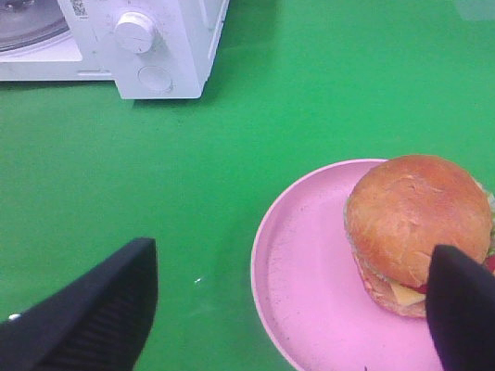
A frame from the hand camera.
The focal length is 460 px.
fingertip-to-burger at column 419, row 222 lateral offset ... 0.08 m to the right
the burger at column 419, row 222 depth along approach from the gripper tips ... 0.16 m
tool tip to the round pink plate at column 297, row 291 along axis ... 0.20 m
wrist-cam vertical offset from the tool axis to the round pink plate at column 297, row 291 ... 0.16 m down
